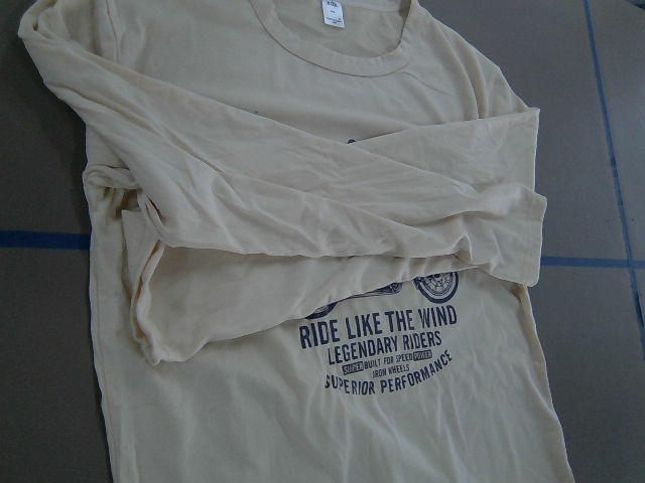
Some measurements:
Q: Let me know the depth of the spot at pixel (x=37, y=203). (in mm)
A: 282 mm.
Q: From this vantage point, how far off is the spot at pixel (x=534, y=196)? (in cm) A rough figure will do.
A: 47 cm.
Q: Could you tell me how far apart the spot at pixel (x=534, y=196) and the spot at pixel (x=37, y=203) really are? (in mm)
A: 428 mm.
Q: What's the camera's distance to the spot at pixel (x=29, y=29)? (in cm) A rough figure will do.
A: 30 cm.
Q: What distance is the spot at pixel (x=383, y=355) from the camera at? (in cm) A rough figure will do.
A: 38 cm.
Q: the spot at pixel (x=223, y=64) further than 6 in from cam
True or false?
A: True.
